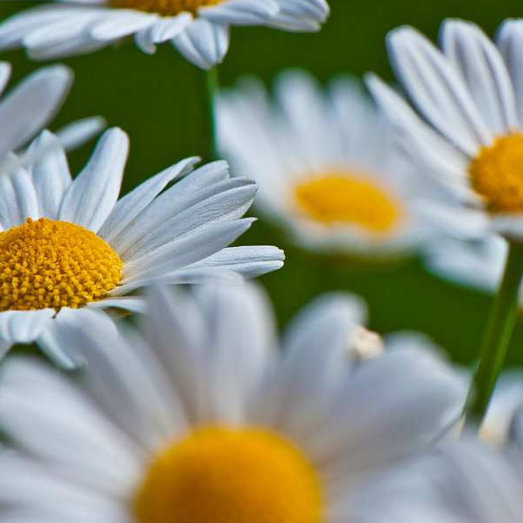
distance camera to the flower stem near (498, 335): 17.6 centimeters.
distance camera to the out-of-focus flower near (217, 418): 15.5 centimeters.
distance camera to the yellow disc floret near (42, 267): 18.9 centimeters.
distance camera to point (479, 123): 19.9 centimeters.
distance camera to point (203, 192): 18.5 centimeters.
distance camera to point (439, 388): 14.5 centimeters.
